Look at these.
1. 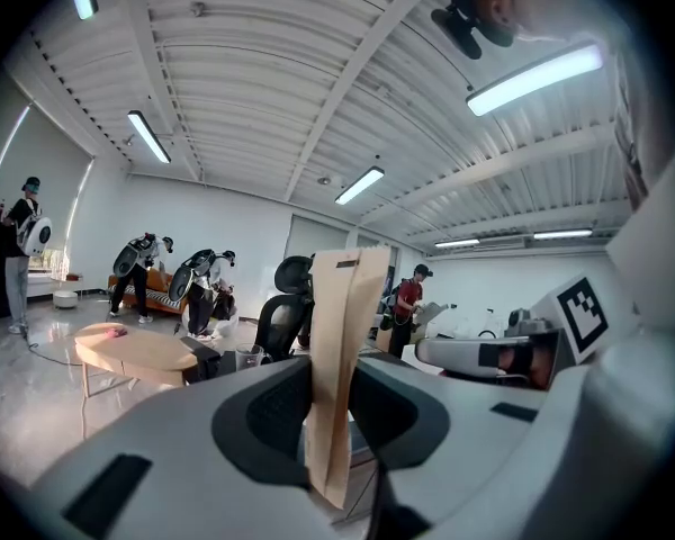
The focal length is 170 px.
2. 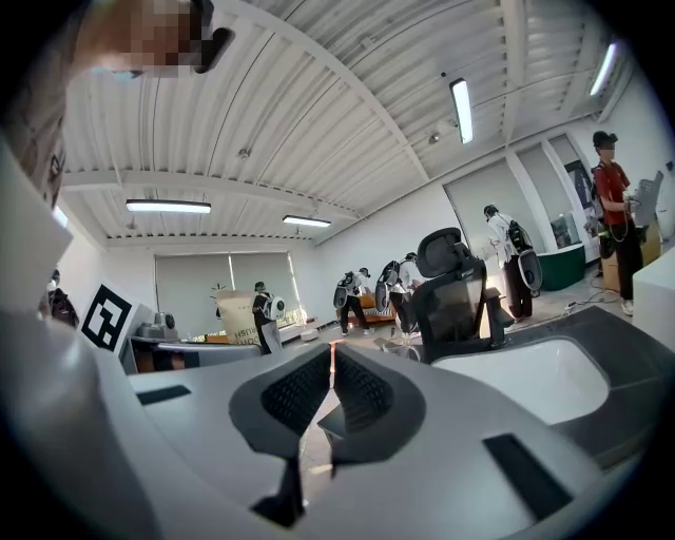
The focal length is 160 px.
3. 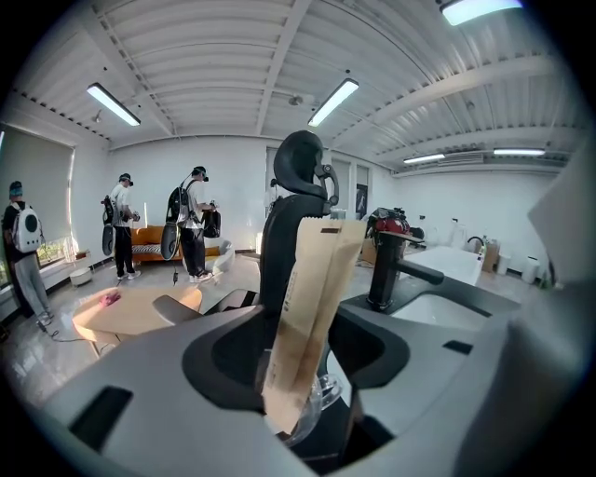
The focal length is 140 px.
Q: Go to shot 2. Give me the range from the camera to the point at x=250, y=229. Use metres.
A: Close to 3.44 m.
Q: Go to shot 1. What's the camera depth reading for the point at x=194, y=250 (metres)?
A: It's 2.77 m away.
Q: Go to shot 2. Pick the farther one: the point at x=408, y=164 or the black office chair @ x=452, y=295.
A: The point at x=408, y=164 lies farther out.
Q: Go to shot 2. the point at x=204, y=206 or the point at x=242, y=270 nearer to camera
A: The point at x=204, y=206 is in front.
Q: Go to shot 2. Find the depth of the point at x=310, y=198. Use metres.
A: I'd estimate 2.94 m.
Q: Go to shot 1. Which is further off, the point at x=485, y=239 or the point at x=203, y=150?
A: My answer is the point at x=485, y=239.
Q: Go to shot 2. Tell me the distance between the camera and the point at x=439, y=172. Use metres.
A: 2.67 m or so.
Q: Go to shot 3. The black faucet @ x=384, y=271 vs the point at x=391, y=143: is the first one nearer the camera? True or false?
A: True
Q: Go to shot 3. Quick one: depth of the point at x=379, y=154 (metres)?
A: I'd estimate 3.57 m.
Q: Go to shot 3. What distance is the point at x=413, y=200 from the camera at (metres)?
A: The point at x=413, y=200 sits about 4.08 m away.
